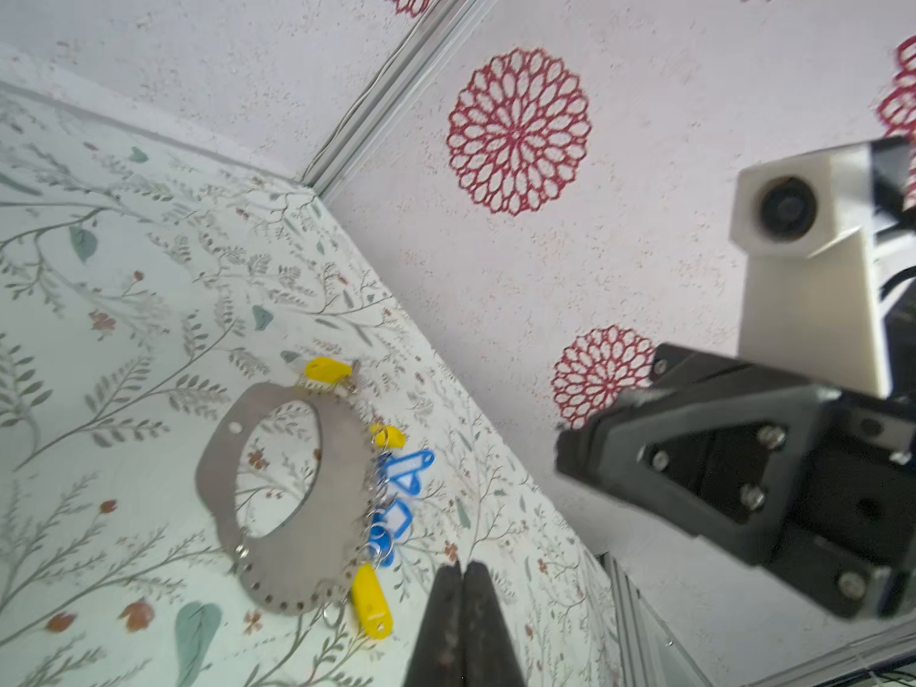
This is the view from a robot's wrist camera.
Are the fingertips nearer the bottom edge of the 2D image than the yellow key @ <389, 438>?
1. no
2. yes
2.
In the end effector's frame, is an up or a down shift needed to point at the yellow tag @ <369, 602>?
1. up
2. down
2.
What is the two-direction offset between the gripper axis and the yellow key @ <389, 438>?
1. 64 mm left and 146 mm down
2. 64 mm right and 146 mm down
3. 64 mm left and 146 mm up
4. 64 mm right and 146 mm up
1.
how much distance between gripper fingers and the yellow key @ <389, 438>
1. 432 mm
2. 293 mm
2.
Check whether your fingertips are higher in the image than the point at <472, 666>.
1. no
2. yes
2.
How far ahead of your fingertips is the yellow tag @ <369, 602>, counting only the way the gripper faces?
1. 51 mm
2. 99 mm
2.
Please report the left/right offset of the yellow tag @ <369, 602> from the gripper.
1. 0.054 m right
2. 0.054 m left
2.
